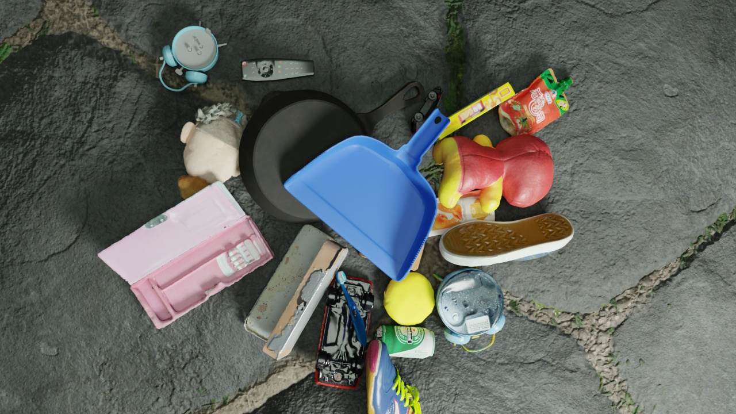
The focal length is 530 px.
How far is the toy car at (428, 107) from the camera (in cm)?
92.6
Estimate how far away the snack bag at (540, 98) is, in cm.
95.0
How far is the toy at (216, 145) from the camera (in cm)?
88.3
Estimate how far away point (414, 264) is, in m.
0.89
